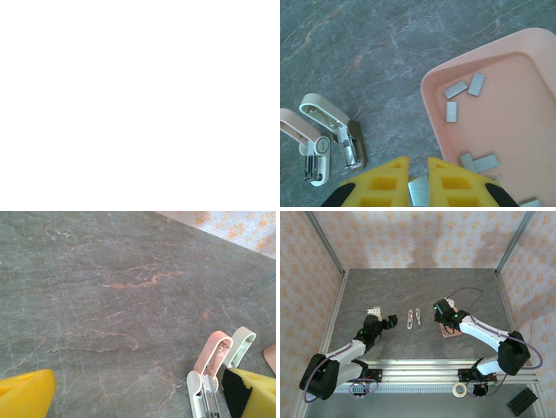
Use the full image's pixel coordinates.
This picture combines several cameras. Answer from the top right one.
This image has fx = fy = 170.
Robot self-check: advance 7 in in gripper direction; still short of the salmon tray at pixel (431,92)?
no
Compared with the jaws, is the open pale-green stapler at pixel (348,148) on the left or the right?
left
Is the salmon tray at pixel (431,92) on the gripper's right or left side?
right
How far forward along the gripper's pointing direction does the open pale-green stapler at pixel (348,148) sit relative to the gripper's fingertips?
96 mm
